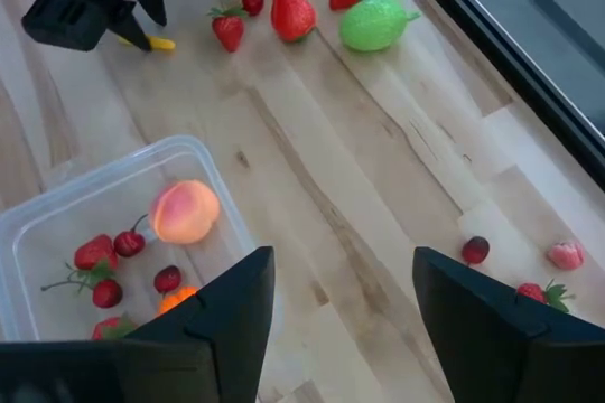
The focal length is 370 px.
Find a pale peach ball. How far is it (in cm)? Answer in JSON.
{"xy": [186, 213], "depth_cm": 28.5}
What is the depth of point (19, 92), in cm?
36.9
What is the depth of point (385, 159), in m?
0.348
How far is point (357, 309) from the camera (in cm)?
30.7
